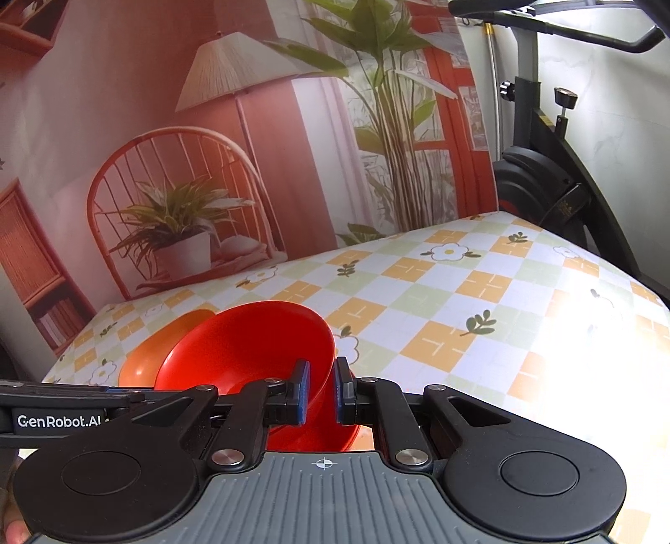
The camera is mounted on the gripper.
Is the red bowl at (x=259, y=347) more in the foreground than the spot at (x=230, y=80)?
Yep
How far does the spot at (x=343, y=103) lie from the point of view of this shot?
Estimated at 54.1 centimeters.
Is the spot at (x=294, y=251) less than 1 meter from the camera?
Yep
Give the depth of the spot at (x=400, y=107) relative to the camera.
Estimated at 54.4 centimeters.
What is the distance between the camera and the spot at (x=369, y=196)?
It's roughly 64.3 centimeters from the lens.
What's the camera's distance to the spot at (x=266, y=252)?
69.2 centimeters from the camera.
